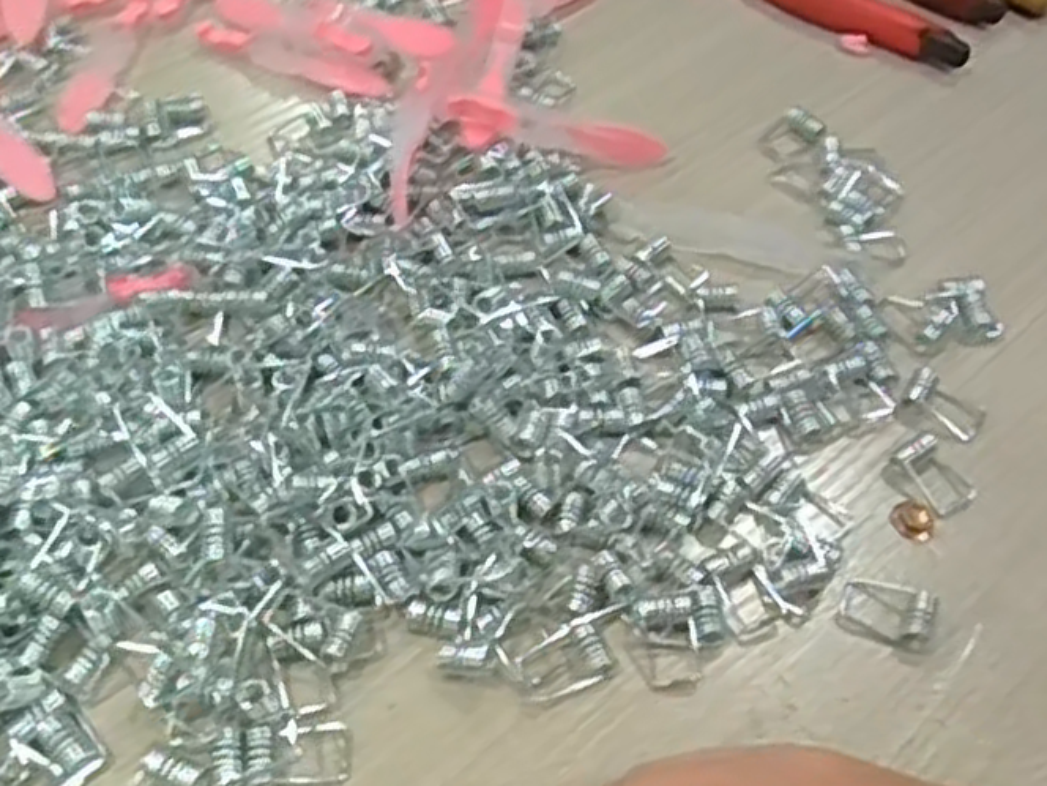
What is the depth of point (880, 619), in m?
0.267
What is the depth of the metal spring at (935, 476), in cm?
29.6
